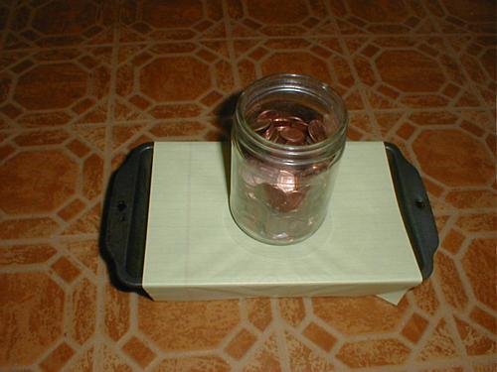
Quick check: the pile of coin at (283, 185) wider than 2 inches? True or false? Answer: true
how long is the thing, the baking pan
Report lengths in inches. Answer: 10.7
